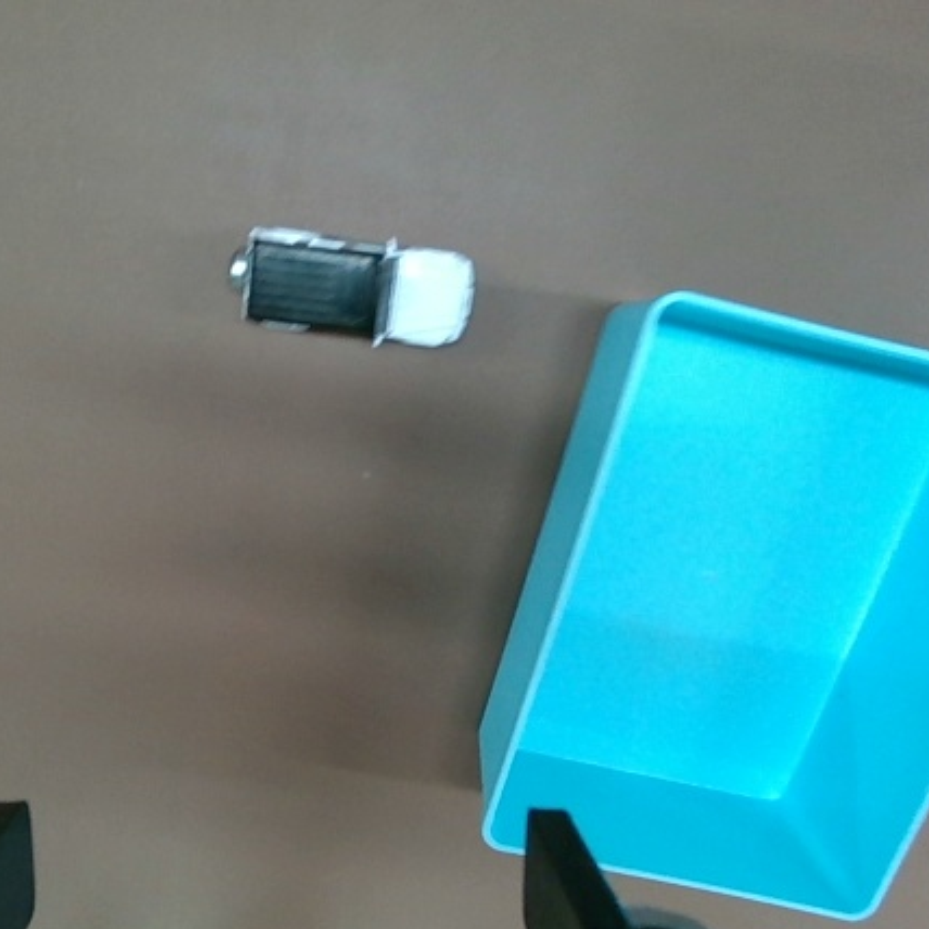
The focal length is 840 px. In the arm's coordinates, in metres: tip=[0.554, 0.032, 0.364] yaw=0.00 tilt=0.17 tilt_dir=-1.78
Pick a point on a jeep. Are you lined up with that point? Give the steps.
Jeep: at (354, 289)
Going straight down, the gripper lands at: (339, 454)
Offset right in the image ≈ 0.011 m
Offset up in the image ≈ 0.098 m
Image right, in the arm's axes = (cos(yaw), sin(yaw)) = (cos(0.00), sin(0.00)) = (1.000, 0.000)
Image up, in the arm's axes = (-sin(yaw), cos(yaw)) = (0.000, 1.000)
Move = offset right · image right + offset up · image up = 0.011 · (1.000, 0.000) + 0.098 · (0.000, 1.000) = (0.011, 0.098) m
Target = tip + move = (0.554, 0.032) + (0.011, 0.098) = (0.565, 0.130) m
Distance to move = √(0.011² + 0.098²) = 0.099 m
Lined up (within 0.02 m)? 0.099 ≥ 0.02, so no
